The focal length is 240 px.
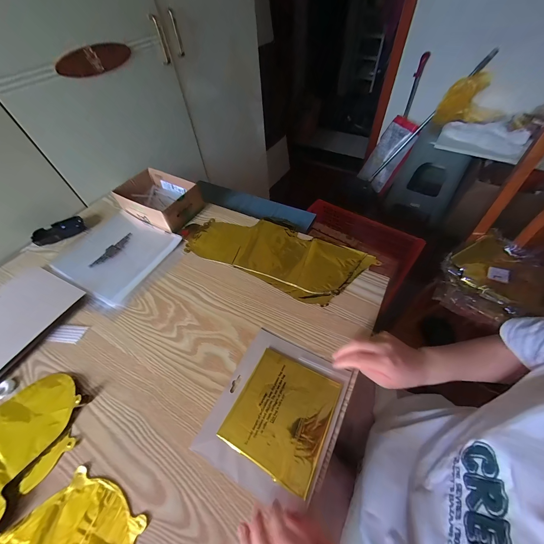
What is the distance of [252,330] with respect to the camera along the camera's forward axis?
1.392 feet

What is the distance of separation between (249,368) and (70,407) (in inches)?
10.94

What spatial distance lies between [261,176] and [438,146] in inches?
46.63

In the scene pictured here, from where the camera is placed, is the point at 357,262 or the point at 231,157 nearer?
the point at 357,262

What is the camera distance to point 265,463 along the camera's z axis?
1.010 ft

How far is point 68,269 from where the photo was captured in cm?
53.2

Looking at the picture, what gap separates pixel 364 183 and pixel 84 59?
2015mm

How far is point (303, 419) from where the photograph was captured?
334mm

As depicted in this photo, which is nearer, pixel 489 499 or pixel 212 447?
pixel 489 499

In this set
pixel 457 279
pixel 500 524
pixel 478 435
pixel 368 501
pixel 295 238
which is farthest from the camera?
pixel 457 279

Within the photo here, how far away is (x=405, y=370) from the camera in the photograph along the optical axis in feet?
1.038

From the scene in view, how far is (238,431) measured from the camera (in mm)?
328

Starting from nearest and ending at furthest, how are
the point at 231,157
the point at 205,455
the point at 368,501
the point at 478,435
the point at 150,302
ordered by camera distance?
the point at 478,435
the point at 205,455
the point at 368,501
the point at 150,302
the point at 231,157

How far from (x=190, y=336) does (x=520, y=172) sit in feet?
3.229

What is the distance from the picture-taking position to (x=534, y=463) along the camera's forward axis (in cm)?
19.2

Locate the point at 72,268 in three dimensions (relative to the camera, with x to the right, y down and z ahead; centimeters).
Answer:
(-44.6, -0.7, 53.0)

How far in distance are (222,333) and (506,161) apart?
6.479ft

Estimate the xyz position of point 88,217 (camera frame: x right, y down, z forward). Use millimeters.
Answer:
(-513, -152, 660)

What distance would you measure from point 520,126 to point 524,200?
74.5cm

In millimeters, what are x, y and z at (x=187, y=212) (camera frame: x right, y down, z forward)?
(-215, -151, 601)

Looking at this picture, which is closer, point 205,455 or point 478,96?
point 205,455

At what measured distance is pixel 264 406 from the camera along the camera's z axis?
1.126 ft

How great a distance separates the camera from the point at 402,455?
0.369 m
